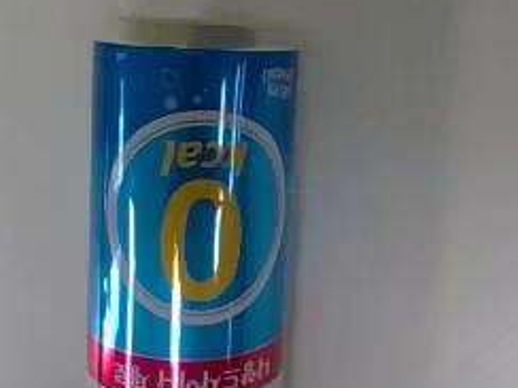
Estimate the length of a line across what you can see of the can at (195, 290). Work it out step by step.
True size ~ 4.8 cm
Edges: (89, 288), (283, 293)
Apparent size = sqrt((283 - 89)**2 + (293 - 288)**2) = 194 px
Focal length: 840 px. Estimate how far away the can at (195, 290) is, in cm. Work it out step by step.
Distance from the camera = focal length * true size / apparent size = 840 * 4.8 / 194 = 20.8 cm
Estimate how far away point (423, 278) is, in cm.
23.2
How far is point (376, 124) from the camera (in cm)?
23.1
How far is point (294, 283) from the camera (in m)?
0.242
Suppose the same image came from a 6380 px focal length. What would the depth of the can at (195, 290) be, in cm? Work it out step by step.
Distance from the camera = focal length * true size / apparent size = 6380 * 4.8 / 194 = 157.9 cm
